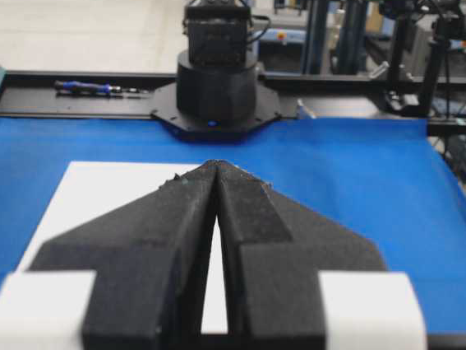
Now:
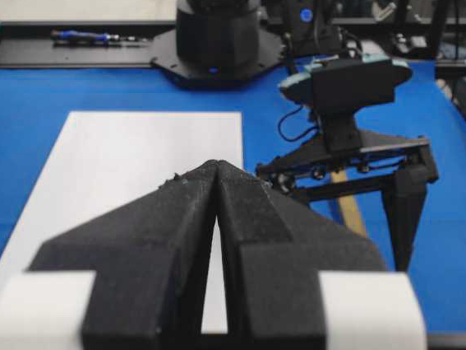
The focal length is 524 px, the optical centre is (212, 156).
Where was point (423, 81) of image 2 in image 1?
[415, 138]
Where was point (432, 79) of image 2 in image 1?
[424, 136]
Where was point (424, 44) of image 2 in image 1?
[416, 102]
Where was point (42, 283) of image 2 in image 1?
on the gripper
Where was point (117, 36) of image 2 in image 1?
[118, 88]
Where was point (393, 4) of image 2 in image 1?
[386, 63]
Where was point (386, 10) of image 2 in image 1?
[379, 68]
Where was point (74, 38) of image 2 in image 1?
[76, 88]
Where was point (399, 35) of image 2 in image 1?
[392, 93]
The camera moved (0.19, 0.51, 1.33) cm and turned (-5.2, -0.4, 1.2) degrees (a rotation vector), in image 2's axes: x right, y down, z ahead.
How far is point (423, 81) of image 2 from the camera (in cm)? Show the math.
Same point in image 1: (415, 138)
Lens distortion: small
Without the rotation = (415, 138) rotated by (5.2, 0.4, -1.2) degrees = (420, 86)
Parallax in y = 86 - 81 = 5 px, too small to triangulate
Depth by eye ~ 76.4 cm
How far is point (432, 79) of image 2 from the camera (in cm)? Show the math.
Same point in image 1: (424, 136)
Lens distortion: small
Without the rotation = (424, 136) rotated by (5.2, 0.4, -1.2) degrees = (429, 83)
Parallax in y = 83 - 79 = 4 px, too small to triangulate
Depth by eye ~ 76.5 cm
